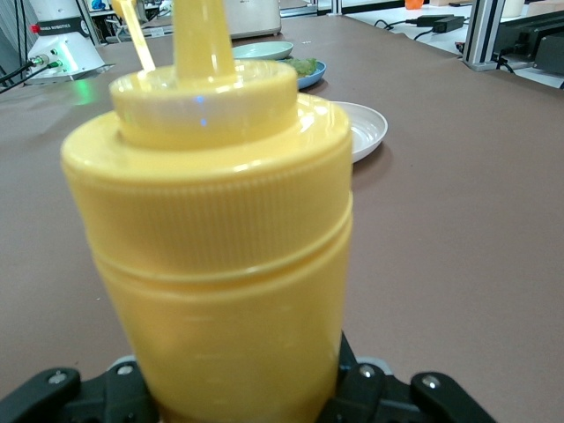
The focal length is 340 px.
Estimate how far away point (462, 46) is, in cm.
76.8
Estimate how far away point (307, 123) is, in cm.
6.5
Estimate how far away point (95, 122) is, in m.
0.068
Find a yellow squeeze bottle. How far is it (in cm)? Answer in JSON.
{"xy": [221, 221], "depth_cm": 5.7}
